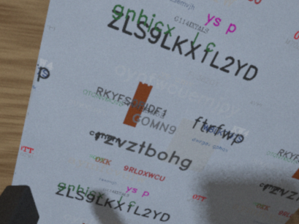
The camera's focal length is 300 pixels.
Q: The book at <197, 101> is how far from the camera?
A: About 0.131 metres from the camera.
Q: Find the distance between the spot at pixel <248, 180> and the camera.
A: 0.153 metres.
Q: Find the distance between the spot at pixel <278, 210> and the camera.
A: The depth is 0.164 metres.
